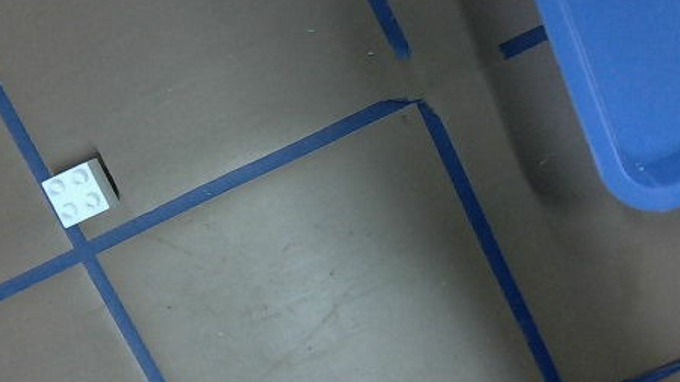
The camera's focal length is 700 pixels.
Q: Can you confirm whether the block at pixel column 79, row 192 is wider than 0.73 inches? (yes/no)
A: Yes
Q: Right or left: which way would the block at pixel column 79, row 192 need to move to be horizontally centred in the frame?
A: Right
